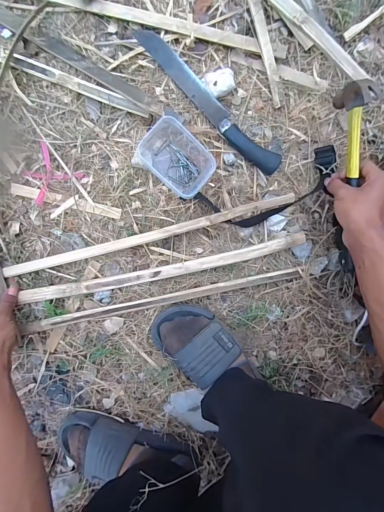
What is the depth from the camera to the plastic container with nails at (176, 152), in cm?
41.9
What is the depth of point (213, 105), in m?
0.424
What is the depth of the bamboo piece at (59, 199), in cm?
42.9
